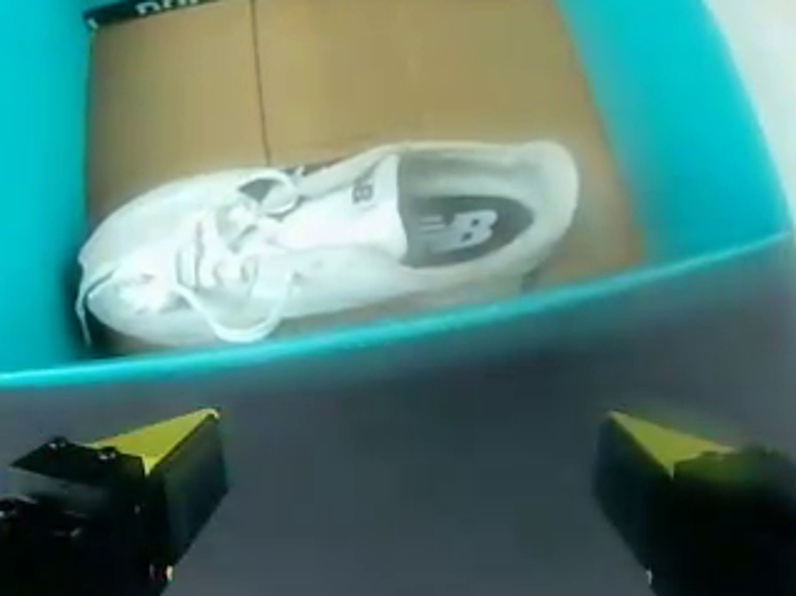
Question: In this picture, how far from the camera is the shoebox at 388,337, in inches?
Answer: 7.3 inches

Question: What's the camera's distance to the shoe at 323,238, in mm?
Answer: 241 millimetres

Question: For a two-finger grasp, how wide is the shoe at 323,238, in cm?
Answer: 7.0 centimetres

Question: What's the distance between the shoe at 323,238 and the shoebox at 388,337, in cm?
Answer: 7.3 centimetres

